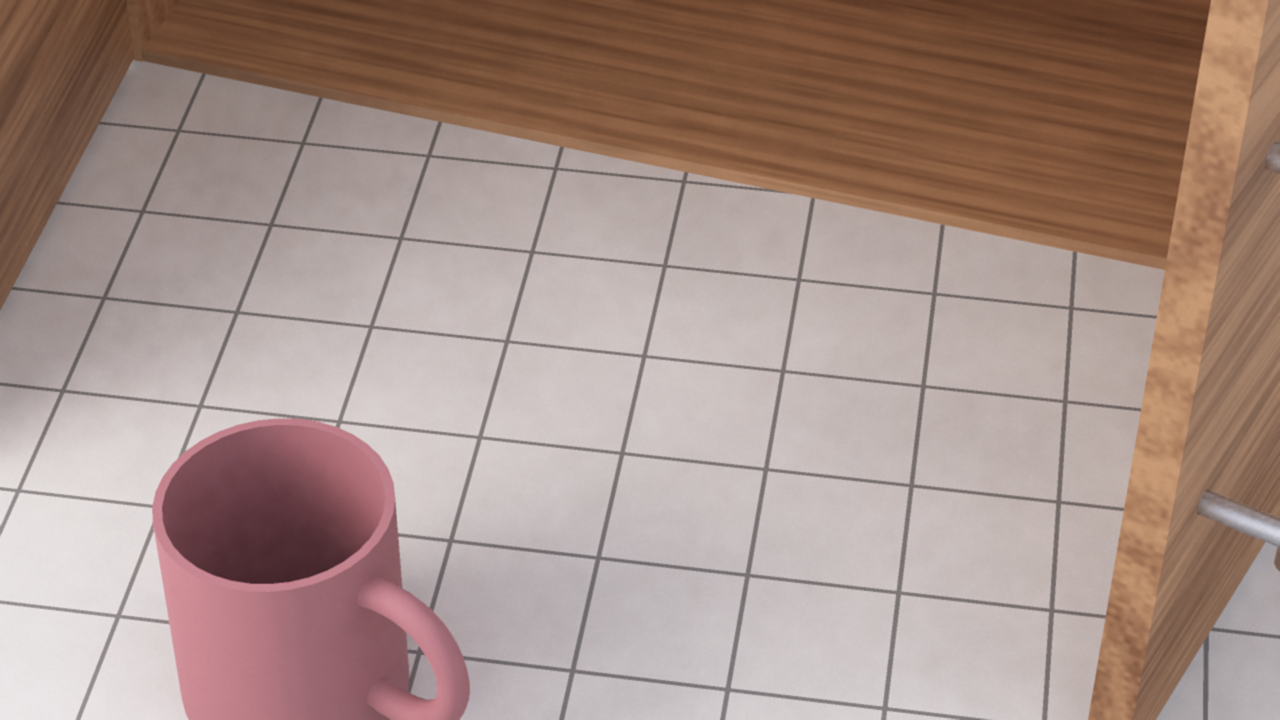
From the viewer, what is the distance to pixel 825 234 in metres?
1.072

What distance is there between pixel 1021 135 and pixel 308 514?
1.166 feet

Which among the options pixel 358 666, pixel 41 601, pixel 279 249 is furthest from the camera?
pixel 279 249

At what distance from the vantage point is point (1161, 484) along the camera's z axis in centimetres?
79.4

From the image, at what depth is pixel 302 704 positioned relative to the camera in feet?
2.826

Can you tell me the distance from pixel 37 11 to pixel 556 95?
0.210 meters

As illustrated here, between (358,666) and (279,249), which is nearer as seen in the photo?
(358,666)

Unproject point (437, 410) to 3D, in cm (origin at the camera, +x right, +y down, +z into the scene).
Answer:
(-7.2, 1.8, 100.0)

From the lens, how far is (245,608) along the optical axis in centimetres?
83.1

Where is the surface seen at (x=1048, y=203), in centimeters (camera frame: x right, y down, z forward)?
(15.6, -6.0, 107.7)

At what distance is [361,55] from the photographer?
1145 millimetres

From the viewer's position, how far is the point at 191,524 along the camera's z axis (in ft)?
2.893

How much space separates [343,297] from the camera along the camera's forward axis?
3.427ft

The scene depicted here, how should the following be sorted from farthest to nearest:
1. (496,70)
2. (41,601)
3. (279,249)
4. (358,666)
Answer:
(496,70) → (279,249) → (41,601) → (358,666)

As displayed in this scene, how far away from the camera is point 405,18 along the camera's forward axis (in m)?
1.164

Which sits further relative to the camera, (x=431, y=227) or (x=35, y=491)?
(x=431, y=227)

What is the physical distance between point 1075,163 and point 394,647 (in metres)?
0.367

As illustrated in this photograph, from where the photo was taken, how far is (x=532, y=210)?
1082mm

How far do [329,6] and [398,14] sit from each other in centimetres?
2.9

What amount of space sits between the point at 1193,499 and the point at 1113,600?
0.040m

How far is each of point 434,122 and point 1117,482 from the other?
31.8 cm

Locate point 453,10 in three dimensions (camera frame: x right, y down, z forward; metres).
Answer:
(-0.077, -0.145, 1.168)
